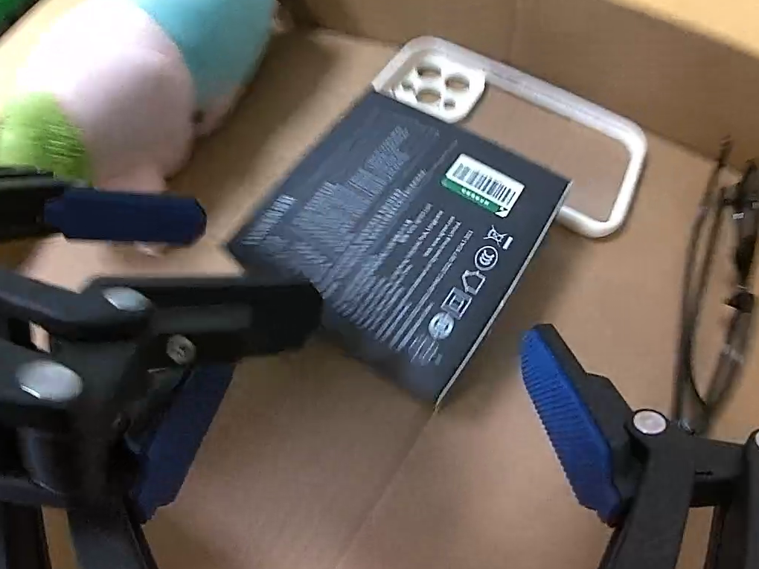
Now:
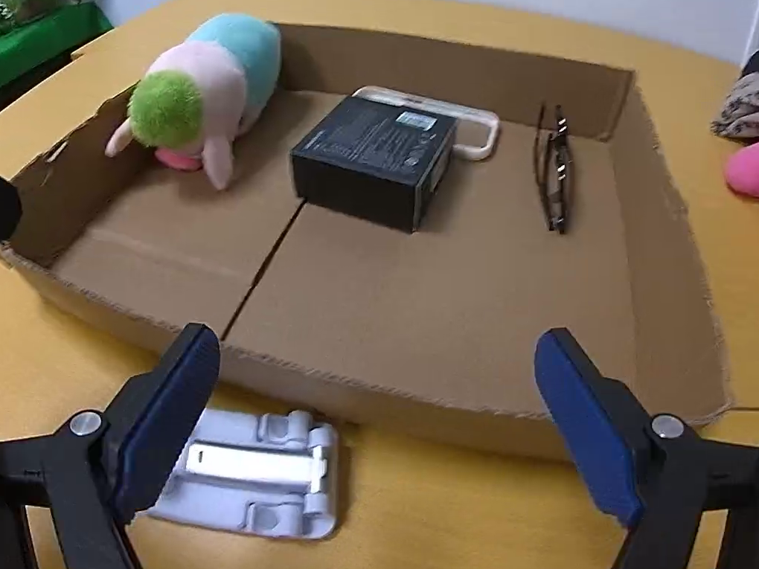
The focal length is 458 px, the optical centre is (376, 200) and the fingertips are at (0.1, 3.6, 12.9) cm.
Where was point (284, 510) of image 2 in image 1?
out of view
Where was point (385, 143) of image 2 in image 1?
[403, 253]
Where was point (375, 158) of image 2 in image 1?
[370, 300]
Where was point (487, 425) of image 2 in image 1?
out of view
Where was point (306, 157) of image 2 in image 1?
[243, 267]
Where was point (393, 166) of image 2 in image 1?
[400, 334]
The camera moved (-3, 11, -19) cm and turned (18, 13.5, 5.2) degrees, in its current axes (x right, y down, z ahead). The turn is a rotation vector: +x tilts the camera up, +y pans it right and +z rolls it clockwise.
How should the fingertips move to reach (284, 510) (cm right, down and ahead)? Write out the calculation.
In image 1: out of view, so can't triangulate
Depth by eye ≈ 17.1 cm
Right of the camera ≈ -4.2 cm
Down from the camera ≈ 14.2 cm
Offset = (right, down, depth) - fingertips = (-4.2, 14.2, 17.1) - (0.1, 3.6, 12.9) = (-4.3, 10.6, 4.2) cm
If I closed now, would that point be between the fingertips? no
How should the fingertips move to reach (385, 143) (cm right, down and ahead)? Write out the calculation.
In image 1: (403, 253)
Lens distortion: small
Without the rotation = (403, 253) rotated by (-18, -13.5, -5.2) degrees = (303, 414)
Shift in y = 414 - 143 = 271 px
Pixels from centre = 414 - 200 = 214 px
Depth = (focal length * move down - pixels from centre * move ahead) / shift = (458 * 11 - 214 * (-19)) / 271 = (5038 - (-4066)) / 271 = 9104 / 271 = 33.6 cm
Right of the camera = (x - centre x) * depth / focal length = (385 - 376) * 33.6 / 458 = 0.7 cm
Down from the camera = (y - centre y) * depth / focal length = (143 - 200) * 33.6 / 458 = -4.2 cm
Offset = (right, down, depth) - fingertips = (0.7, -4.2, 33.6) - (0.1, 3.6, 12.9) = (0.6, -7.8, 20.7) cm
If I closed now, would that point be between the fingertips? no
